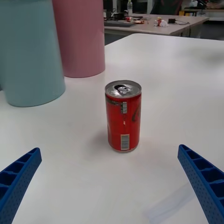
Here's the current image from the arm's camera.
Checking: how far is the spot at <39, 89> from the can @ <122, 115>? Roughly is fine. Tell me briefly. Somewhere around 238 mm.
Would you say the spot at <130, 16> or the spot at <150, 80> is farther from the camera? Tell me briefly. Probably the spot at <130, 16>.
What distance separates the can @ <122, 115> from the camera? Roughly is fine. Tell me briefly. 253 mm from the camera.
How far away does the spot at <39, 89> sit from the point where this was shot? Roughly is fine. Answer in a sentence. Its depth is about 405 mm.
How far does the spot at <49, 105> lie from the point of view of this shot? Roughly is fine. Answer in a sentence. The depth is 424 mm.
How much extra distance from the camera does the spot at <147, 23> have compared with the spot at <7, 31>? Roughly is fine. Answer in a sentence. The spot at <147, 23> is 1526 mm farther back.
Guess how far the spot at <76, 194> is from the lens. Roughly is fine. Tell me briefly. Around 238 mm.
